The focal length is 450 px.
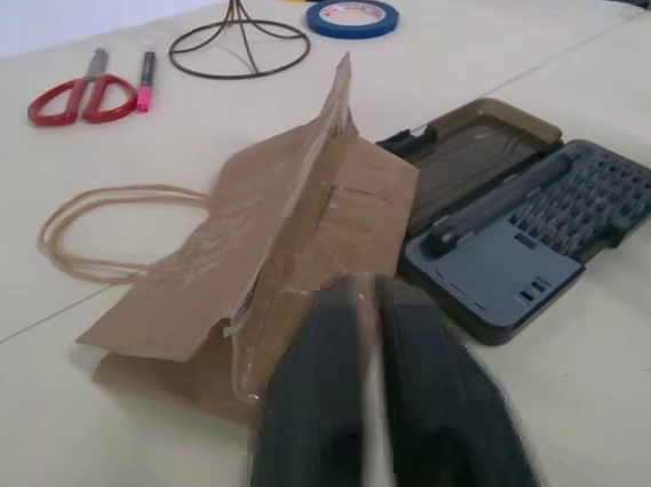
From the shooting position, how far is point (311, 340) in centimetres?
7.2

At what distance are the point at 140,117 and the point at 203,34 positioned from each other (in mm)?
193

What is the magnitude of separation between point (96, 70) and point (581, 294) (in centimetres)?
49.1

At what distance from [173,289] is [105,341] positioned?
1.55 inches

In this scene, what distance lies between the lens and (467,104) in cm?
40.8

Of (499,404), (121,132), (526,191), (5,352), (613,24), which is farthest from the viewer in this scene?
(613,24)

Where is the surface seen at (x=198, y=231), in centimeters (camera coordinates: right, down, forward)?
(-8.2, -0.7, 29.2)

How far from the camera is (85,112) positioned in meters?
0.405

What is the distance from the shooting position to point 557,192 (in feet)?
1.002

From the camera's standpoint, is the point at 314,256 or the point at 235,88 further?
the point at 235,88

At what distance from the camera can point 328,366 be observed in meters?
0.067

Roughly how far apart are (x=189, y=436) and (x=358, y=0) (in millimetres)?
595

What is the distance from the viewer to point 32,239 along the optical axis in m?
0.296

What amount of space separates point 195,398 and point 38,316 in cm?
11.2

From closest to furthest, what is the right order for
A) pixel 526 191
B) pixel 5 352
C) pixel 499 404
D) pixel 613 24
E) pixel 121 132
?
pixel 499 404, pixel 5 352, pixel 526 191, pixel 121 132, pixel 613 24

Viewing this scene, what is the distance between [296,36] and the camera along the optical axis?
0.543 meters

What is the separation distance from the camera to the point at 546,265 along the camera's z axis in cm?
26.0

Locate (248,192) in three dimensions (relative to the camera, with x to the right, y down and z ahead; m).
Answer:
(-0.049, -0.033, 0.293)

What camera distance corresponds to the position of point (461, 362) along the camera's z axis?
0.068 m

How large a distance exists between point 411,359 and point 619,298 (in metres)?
0.248

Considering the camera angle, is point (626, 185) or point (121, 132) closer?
point (626, 185)

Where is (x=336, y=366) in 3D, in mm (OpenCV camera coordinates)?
(2, 18, 67)

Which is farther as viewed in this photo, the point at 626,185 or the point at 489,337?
the point at 626,185
